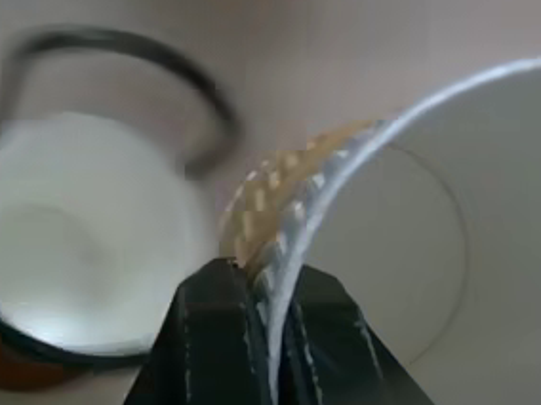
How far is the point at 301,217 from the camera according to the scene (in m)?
0.08

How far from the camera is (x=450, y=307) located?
0.493ft

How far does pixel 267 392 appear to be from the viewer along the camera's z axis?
6.6cm

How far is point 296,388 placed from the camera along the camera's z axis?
6.8cm

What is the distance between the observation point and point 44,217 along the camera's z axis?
29.4 cm

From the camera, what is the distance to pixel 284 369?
72 mm

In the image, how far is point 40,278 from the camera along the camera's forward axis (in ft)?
0.95

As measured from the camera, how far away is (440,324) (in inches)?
5.93

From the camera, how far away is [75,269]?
0.973 ft

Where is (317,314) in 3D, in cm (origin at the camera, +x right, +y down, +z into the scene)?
(0.4, 1.1, 7.4)
